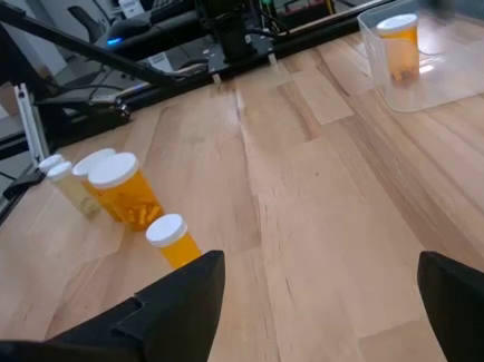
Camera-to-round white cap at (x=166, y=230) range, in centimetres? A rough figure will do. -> Approximately 24 cm
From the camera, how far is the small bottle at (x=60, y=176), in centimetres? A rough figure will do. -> Approximately 38 cm
